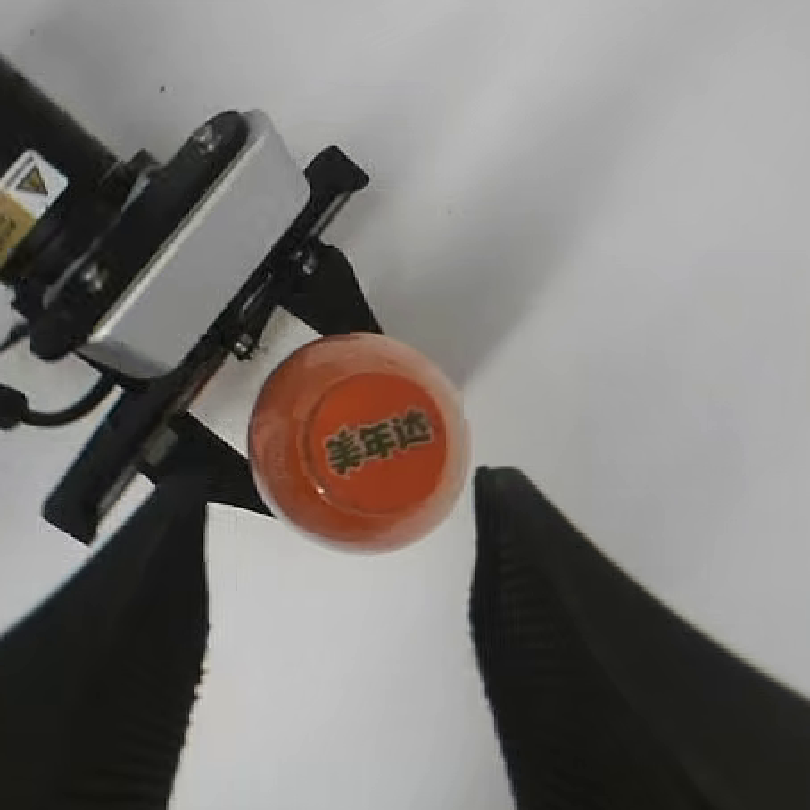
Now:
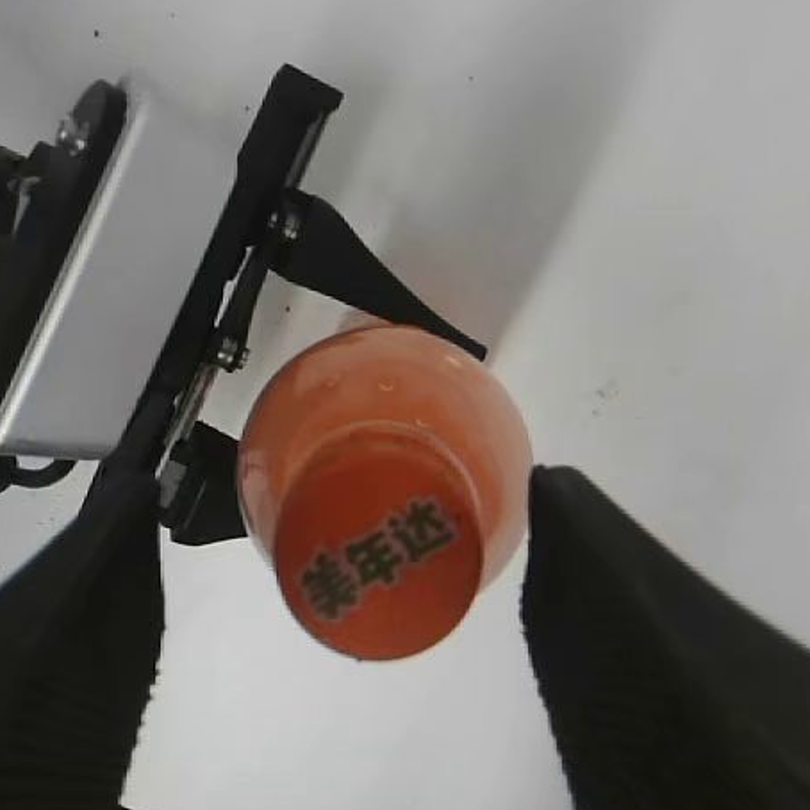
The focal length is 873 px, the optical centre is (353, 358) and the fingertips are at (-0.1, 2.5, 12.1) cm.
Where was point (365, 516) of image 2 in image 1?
[377, 412]
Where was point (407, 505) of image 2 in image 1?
[406, 410]
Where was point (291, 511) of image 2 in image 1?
[326, 400]
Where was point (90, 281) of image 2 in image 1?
[195, 241]
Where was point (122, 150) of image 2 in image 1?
[241, 159]
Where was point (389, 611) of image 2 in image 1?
[381, 477]
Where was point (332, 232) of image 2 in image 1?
[340, 275]
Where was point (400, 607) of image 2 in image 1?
[389, 476]
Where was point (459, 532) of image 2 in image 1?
[434, 437]
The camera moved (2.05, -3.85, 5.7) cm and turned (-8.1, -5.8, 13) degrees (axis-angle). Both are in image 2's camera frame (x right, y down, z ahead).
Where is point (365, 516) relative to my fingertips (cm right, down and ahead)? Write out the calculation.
In image 1: (377, 412)
Lens distortion: small
With the camera's turn undone = (377, 412) rotated by (8.1, 5.8, -13) degrees = (463, 272)
Parallax in y = 272 - 516 = -244 px
Pixels from centre = 272 - 358 = -86 px
Depth = (focal length × move down - pixels from centre × move ahead) / parallax = (873 × (-3.85) - (-86) × 5.7) / (-244) = (-3361.05 - (-490.2)) / (-244) = -2870.85 / (-244) = 11.8 cm
Right of the camera = (x - centre x) × depth / focal length = (365 - 353) × 11.8 / 873 = 0.2 cm
Down from the camera = (y - centre y) × depth / focal length = (516 - 358) × 11.8 / 873 = 2.1 cm
From the fingertips = (right, down, depth) - fingertips = (0.2, 2.1, 11.8) - (-0.1, 2.5, 12.1) = (0.3, -0.4, -0.3) cm
Would closing now pinch that exact spot? yes
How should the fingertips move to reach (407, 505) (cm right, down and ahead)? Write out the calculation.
In image 1: (406, 410)
Lens distortion: small
With the camera's turn undone = (406, 410) rotated by (8.1, 5.8, -13) degrees = (492, 264)
Parallax in y = 264 - 505 = -241 px
Pixels from centre = 264 - 358 = -94 px
Depth = (focal length × move down - pixels from centre × move ahead) / parallax = (873 × (-3.85) - (-94) × 5.7) / (-241) = (-3361.05 - (-535.8)) / (-241) = -2825.25 / (-241) = 11.7 cm
Right of the camera = (x - centre x) × depth / focal length = (407 - 353) × 11.7 / 873 = 0.7 cm
Down from the camera = (y - centre y) × depth / focal length = (505 - 358) × 11.7 / 873 = 2.0 cm
From the fingertips = (right, down, depth) - fingertips = (0.7, 2.0, 11.7) - (-0.1, 2.5, 12.1) = (0.8, -0.5, -0.4) cm
Would closing now pinch that exact spot? yes
